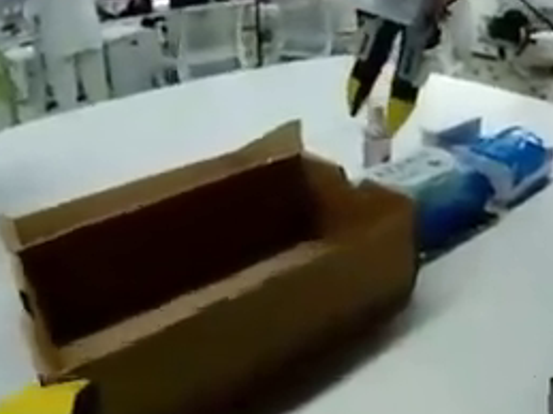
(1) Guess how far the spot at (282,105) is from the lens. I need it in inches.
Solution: That's 36.3in.
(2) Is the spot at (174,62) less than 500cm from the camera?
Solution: Yes
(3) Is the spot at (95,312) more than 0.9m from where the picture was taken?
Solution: No
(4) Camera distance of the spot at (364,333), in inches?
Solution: The depth is 13.6in.
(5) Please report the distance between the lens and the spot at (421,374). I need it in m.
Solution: I'd estimate 0.300m.
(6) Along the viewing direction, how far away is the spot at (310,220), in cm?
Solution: The depth is 47.0cm.
